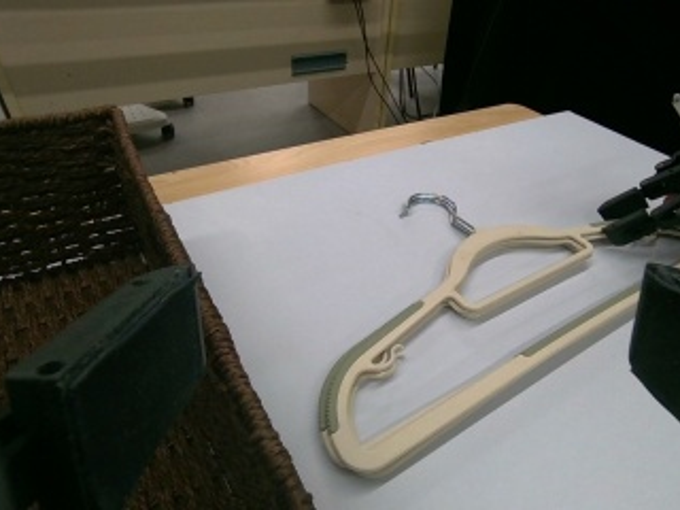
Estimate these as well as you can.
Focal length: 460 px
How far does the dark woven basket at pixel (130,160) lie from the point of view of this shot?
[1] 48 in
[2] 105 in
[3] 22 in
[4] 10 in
4
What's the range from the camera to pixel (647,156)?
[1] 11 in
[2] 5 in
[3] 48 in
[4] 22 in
4
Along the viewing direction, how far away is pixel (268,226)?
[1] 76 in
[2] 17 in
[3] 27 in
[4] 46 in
2
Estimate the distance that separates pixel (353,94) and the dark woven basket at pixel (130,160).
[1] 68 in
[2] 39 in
1
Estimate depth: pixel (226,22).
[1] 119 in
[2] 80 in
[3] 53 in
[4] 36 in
3
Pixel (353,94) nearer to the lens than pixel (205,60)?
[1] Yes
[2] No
2
